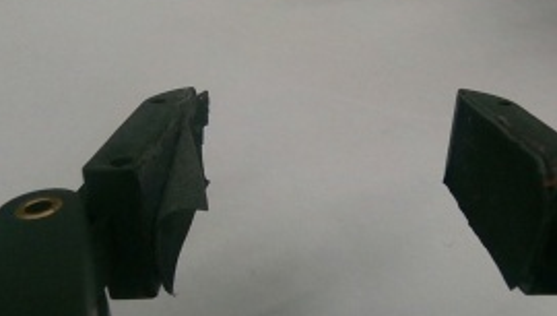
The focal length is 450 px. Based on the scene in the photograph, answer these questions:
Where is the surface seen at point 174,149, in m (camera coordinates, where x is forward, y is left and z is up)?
(0.093, 0.021, 0.002)

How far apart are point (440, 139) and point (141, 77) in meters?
0.130

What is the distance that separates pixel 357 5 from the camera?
25.2 cm

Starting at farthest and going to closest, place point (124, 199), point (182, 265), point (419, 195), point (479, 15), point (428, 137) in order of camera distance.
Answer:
point (479, 15), point (428, 137), point (419, 195), point (182, 265), point (124, 199)

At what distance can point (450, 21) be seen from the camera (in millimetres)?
250

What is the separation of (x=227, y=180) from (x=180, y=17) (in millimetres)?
105

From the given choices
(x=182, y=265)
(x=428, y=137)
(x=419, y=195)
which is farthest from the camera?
(x=428, y=137)

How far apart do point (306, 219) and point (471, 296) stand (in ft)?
0.194

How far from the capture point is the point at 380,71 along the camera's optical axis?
0.699ft

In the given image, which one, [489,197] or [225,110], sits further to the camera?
[225,110]

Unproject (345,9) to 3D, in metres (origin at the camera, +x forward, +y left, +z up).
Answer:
(0.247, -0.038, 0.083)

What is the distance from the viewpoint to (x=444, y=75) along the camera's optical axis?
217mm

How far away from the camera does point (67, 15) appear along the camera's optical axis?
0.715 ft

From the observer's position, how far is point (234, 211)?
0.154 metres

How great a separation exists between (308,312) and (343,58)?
12.8 cm

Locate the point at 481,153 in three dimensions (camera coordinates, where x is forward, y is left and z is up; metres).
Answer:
(0.093, -0.043, 0.001)

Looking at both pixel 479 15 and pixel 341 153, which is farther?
pixel 479 15

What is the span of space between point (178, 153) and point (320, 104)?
0.108 m

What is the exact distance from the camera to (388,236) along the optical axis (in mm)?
153

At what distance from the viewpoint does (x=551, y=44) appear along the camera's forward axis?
24.7 centimetres

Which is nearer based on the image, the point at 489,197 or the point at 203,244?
the point at 489,197

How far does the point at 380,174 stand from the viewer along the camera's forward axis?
6.74 inches

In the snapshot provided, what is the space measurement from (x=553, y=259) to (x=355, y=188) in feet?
0.299
